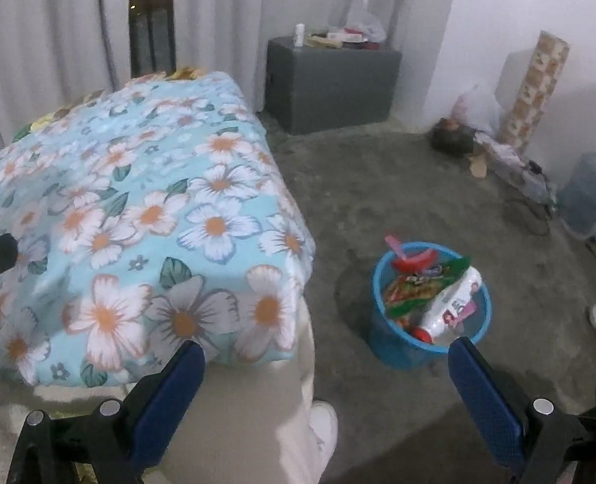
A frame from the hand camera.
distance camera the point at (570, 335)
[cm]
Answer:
65.1
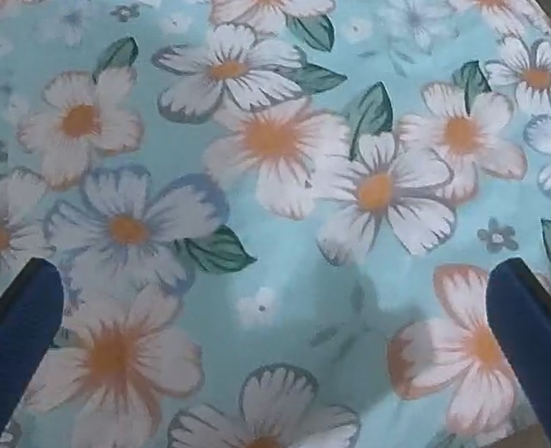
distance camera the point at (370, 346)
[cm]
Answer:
18.6
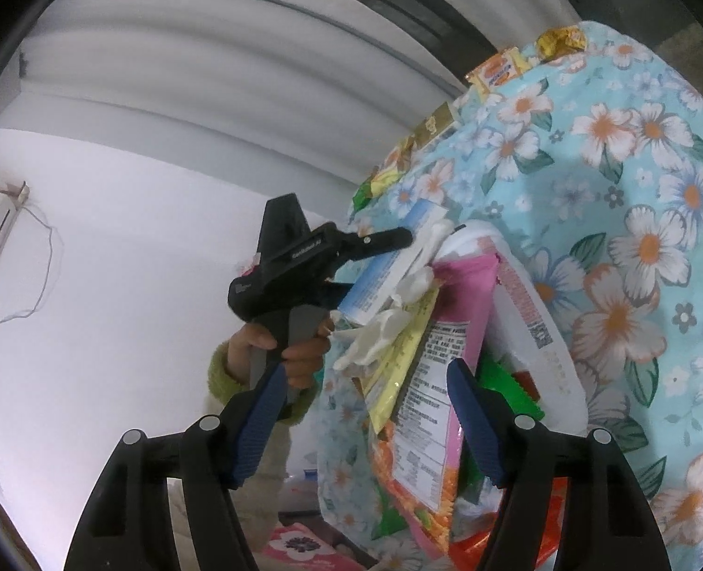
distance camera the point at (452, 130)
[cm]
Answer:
28.9
